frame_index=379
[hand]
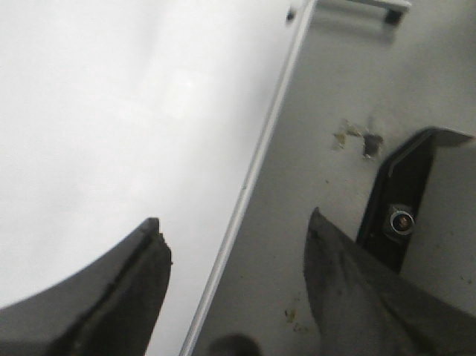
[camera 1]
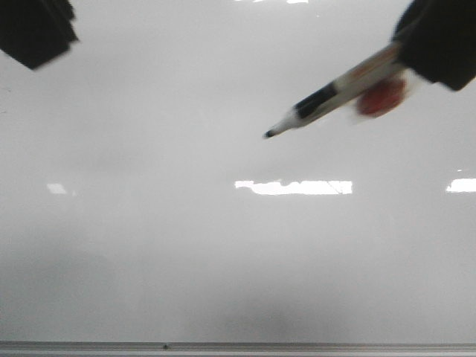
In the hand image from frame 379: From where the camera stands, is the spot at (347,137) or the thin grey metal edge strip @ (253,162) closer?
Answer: thin grey metal edge strip @ (253,162)
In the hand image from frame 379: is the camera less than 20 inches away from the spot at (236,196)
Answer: yep
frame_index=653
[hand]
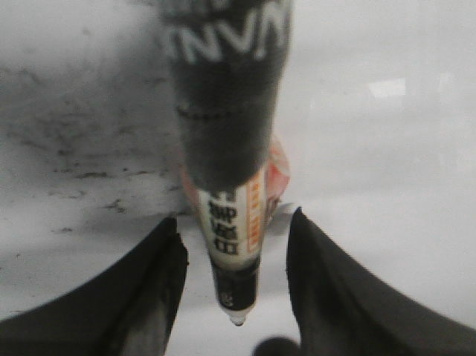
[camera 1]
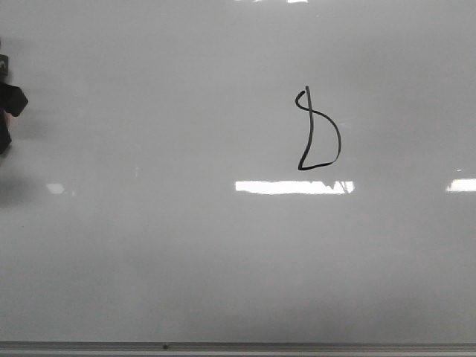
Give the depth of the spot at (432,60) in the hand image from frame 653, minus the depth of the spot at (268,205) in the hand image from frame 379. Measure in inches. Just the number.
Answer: -38.5
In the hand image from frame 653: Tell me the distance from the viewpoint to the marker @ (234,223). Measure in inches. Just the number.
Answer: 3.5
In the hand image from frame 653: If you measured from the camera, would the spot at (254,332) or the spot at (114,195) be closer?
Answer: spot at (114,195)
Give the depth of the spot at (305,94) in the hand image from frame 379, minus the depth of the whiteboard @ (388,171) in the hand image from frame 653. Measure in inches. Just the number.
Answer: 38.2
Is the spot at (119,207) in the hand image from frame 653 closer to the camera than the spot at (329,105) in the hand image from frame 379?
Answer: yep
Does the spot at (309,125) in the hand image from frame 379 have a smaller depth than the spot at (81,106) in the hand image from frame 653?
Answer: nope
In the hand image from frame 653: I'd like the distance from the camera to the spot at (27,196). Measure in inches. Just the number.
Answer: 4.4
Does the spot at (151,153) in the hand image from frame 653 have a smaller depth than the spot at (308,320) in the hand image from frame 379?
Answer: yep
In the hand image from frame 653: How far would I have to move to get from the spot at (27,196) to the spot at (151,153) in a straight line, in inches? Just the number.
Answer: 1.7
